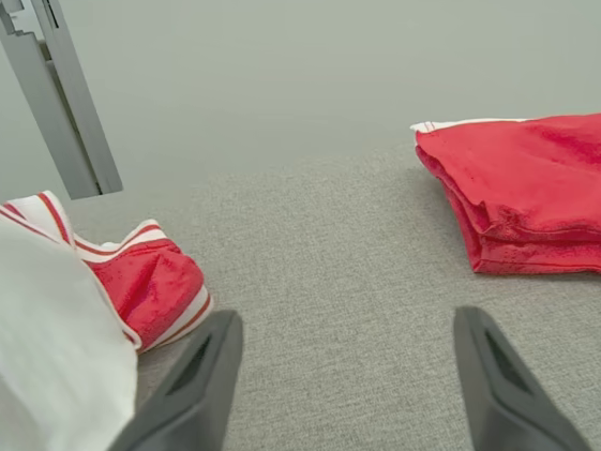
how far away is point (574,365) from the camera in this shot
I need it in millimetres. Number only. 229
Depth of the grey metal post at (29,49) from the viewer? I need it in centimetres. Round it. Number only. 69
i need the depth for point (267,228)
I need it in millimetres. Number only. 363
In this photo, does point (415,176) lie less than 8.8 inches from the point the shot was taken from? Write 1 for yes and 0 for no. 0
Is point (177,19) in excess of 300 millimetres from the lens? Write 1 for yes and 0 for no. 1
